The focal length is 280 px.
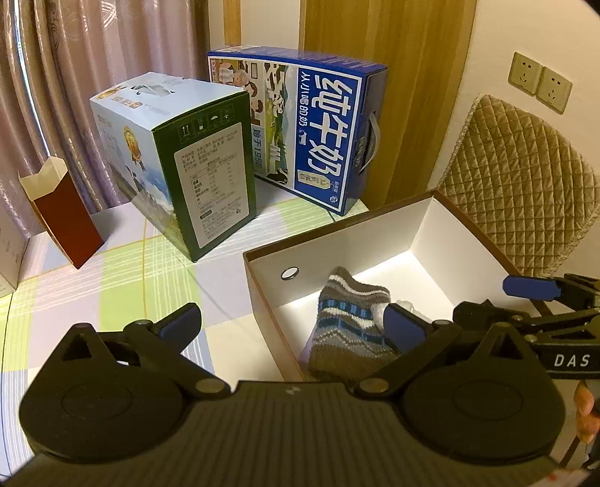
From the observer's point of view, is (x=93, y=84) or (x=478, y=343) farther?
(x=93, y=84)

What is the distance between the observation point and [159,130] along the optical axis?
224 mm

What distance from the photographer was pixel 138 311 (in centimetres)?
30.7

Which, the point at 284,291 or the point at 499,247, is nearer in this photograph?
the point at 284,291

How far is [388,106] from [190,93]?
17.28 inches

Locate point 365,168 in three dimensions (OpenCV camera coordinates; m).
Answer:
(0.108, -0.106, 0.408)

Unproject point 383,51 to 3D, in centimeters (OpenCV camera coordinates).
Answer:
(17.6, -36.6, 43.9)

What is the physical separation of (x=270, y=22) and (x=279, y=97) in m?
0.251

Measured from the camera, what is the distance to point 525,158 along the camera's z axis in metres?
0.455

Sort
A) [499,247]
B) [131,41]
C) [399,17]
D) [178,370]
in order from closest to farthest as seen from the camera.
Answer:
[178,370] → [399,17] → [499,247] → [131,41]

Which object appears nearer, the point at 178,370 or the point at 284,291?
the point at 178,370

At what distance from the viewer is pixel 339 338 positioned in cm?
24.0

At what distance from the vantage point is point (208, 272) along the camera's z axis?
1.163ft

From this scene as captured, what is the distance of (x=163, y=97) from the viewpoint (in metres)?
0.272

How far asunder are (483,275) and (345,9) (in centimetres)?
45.6

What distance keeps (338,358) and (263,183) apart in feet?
1.115

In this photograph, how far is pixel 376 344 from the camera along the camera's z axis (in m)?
0.241

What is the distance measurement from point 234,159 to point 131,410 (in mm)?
310

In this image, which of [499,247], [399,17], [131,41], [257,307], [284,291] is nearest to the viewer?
[257,307]

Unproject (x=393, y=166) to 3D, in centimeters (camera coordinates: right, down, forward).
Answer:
(26.6, -19.2, 69.4)

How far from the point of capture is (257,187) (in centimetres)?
47.6

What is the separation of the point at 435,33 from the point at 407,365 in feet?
2.247

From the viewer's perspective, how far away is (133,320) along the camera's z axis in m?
0.299
